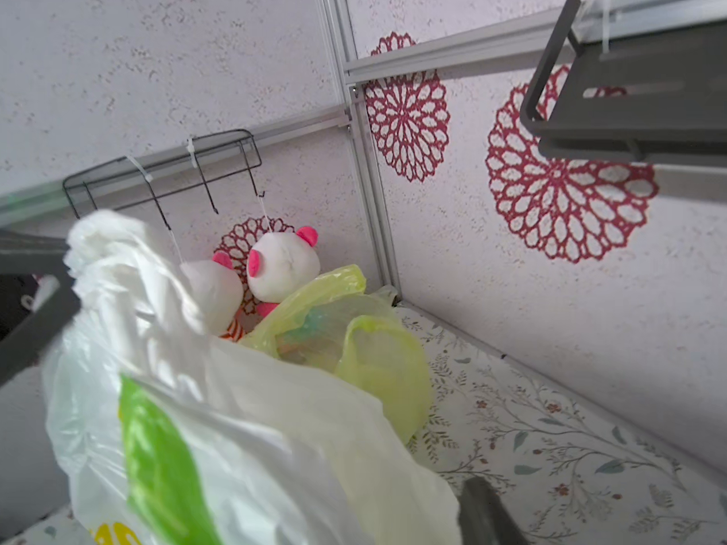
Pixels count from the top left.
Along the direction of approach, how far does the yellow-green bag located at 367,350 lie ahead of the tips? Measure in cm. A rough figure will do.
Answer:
Still 27 centimeters.
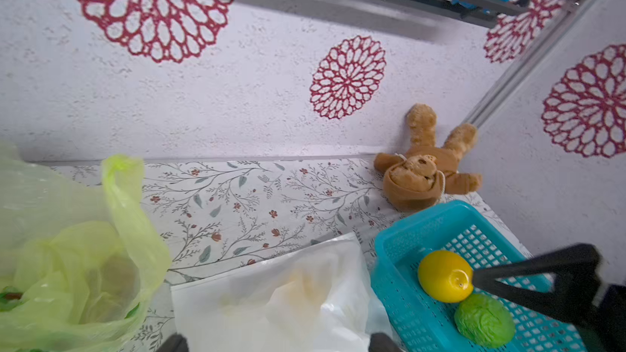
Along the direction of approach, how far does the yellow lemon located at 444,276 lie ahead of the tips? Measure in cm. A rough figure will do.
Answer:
Still 26 centimeters.
